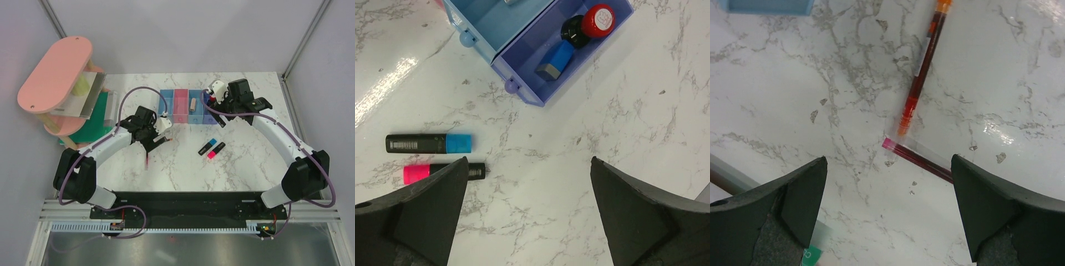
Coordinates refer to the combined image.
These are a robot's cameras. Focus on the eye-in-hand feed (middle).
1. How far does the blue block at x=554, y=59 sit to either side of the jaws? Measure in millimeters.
It comes to 32 mm right.
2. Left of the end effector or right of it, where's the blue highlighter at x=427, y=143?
The answer is left.
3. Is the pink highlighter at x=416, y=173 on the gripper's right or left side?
The pink highlighter at x=416, y=173? left.
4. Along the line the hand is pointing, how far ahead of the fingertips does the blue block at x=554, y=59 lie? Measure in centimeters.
Approximately 16.6 cm.
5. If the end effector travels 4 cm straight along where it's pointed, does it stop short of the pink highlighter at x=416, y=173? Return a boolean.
true
